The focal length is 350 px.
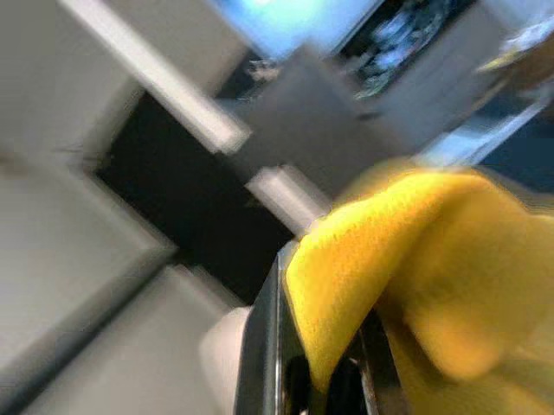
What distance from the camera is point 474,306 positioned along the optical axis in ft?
0.225

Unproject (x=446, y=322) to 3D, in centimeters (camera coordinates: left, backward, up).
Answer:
(-3.3, -7.0, -2.3)

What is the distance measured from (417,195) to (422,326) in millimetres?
29

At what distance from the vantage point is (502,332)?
0.070 metres

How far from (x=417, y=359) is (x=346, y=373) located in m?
0.020

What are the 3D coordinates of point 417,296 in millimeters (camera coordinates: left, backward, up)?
(-28, -71, -18)

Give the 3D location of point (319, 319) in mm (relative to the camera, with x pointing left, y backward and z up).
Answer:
(-7, -65, -21)

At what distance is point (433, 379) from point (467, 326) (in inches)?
0.58

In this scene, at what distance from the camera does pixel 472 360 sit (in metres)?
0.071

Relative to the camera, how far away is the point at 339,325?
0.063 metres

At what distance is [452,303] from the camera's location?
6.9cm

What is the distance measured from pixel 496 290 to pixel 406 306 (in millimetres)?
17

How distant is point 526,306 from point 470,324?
12 mm

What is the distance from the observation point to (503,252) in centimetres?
6.9

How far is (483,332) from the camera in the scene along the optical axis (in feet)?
0.228

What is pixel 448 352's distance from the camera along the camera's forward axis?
71 mm

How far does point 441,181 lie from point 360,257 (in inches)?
0.80

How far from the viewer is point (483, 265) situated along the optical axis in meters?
0.067
